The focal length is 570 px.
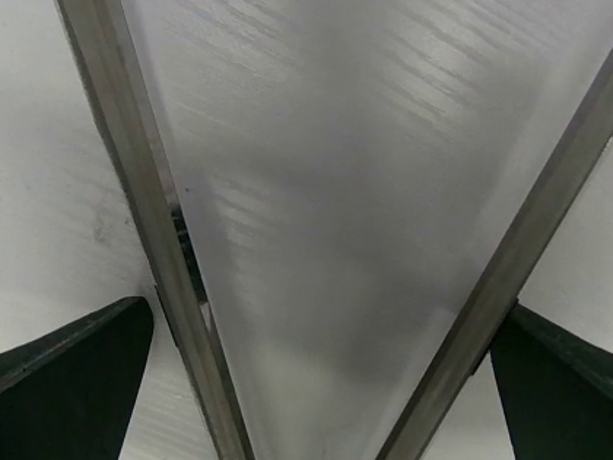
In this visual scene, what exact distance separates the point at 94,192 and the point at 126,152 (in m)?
0.01

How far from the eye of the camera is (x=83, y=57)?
130 mm

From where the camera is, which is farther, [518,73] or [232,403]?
[232,403]

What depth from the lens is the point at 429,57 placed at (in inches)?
4.91

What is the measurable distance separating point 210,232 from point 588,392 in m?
0.09

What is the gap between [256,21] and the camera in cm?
12.5

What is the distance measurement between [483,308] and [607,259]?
0.109 ft

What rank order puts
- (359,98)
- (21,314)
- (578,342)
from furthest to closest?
(21,314)
(359,98)
(578,342)

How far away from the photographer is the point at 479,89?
0.13 meters

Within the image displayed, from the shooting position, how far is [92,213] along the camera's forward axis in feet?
0.47

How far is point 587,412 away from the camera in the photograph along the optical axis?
3.48 inches

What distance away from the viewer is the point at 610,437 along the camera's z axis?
80 millimetres

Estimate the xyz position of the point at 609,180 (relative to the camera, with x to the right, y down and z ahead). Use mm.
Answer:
(72, -12, 132)

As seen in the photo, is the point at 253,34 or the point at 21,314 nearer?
the point at 253,34

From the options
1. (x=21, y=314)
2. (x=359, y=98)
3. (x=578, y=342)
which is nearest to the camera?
(x=578, y=342)

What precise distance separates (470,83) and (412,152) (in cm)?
2.0

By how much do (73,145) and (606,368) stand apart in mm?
122

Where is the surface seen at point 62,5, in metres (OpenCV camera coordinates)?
(-0.052, -0.048, 0.126)

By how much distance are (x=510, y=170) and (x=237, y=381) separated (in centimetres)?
9.2

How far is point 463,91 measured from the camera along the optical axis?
127 millimetres

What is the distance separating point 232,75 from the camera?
5.08 inches

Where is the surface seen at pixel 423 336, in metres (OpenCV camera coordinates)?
(0.031, 0.028, 0.150)

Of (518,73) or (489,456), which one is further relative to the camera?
(489,456)
